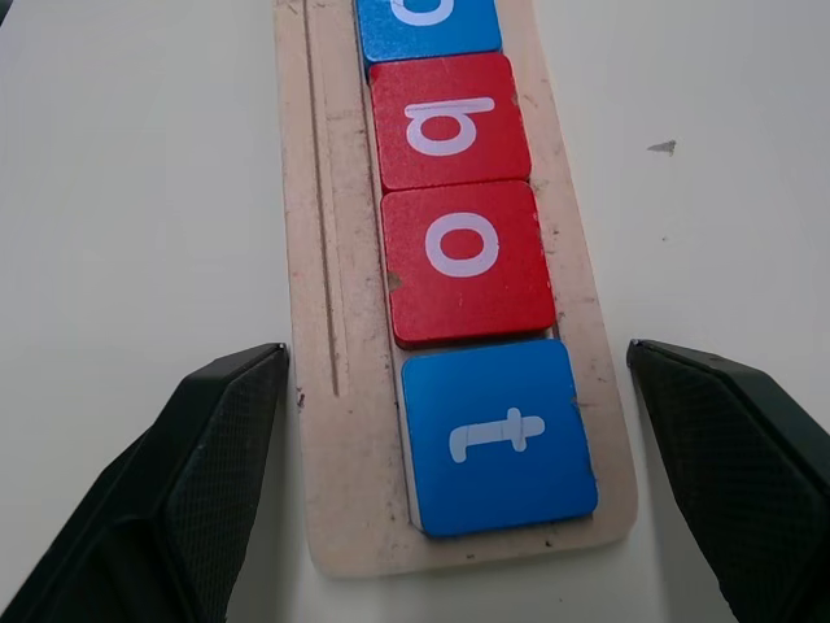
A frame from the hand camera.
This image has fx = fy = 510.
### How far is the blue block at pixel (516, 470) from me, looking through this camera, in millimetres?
~86mm.

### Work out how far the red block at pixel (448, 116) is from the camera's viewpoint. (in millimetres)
~106mm.

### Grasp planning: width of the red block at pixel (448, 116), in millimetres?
~30mm.

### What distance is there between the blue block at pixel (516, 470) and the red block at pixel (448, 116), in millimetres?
~71mm.

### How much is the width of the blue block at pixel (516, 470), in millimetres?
~29mm.

